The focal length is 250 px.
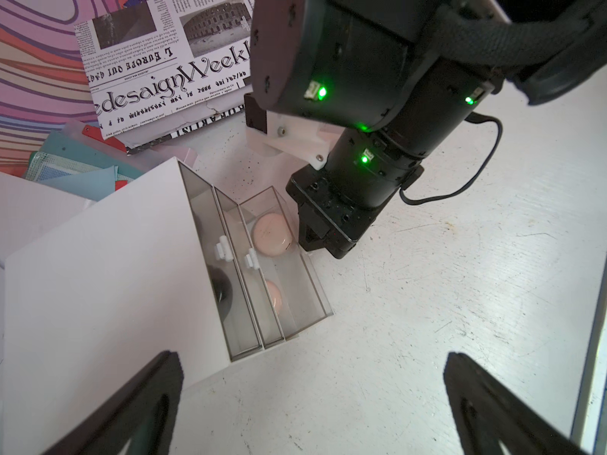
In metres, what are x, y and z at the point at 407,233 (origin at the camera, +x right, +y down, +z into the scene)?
(0.121, 0.007, 0.287)

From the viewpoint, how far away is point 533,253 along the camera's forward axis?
0.809 ft

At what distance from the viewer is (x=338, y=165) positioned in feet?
0.605

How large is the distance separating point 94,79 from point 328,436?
0.495 metres

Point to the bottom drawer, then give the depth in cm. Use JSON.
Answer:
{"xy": [309, 276], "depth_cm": 30.5}

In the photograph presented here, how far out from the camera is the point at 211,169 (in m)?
0.388

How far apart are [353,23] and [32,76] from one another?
1.743ft

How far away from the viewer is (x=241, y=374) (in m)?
0.297

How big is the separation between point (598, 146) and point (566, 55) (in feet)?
0.908

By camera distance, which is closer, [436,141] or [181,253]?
[436,141]

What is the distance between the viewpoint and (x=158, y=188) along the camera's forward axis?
0.693 feet

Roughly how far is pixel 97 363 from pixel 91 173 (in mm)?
302

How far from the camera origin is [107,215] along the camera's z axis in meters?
0.219

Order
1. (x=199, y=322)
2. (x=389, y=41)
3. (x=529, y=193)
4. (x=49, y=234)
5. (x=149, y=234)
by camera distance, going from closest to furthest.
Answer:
(x=389, y=41) → (x=199, y=322) → (x=149, y=234) → (x=49, y=234) → (x=529, y=193)

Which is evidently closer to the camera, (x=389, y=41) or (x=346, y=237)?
(x=389, y=41)

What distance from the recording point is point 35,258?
8.94 inches

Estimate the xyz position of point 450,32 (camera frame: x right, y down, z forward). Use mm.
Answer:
(59, -73, 96)

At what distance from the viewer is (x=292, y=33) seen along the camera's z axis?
0.096 metres
